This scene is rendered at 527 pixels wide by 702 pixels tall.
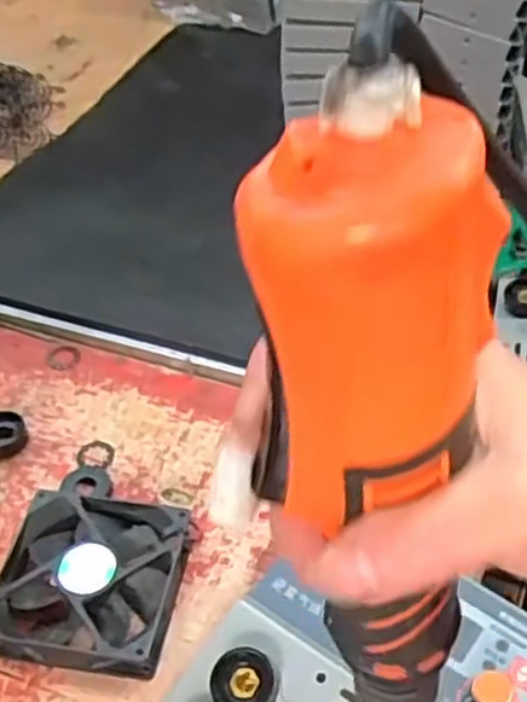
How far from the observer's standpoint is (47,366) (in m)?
0.603

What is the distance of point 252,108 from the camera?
0.864m

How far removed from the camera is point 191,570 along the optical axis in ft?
1.510

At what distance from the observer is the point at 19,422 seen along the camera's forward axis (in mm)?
554

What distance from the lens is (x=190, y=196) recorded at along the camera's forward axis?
2.453 ft

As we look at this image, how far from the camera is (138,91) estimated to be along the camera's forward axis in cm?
88.4

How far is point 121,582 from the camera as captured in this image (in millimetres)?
448

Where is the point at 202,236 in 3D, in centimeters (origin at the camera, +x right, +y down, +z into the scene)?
(-5.0, -9.5, 70.8)

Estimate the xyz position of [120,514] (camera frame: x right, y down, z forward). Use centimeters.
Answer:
(-8.1, 9.5, 48.1)

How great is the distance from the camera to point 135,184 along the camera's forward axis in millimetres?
757

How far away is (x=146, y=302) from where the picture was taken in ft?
2.064

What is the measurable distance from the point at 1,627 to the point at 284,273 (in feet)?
1.137

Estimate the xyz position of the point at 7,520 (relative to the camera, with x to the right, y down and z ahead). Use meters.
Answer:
(-0.152, 0.102, 0.505)
